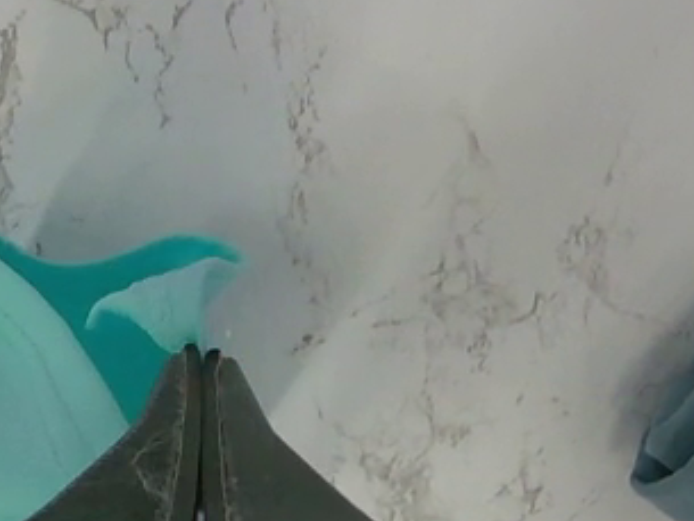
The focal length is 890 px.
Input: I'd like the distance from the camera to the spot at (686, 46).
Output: Close to 31.8 centimeters.
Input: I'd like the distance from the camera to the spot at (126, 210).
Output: Close to 27.7 centimeters.
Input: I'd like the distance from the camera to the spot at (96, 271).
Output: Close to 27.5 centimeters.
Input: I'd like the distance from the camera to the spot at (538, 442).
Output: Close to 32.3 centimeters.
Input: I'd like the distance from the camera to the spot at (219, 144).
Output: Close to 28.2 centimeters.
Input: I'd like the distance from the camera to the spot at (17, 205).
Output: Close to 26.9 centimeters.
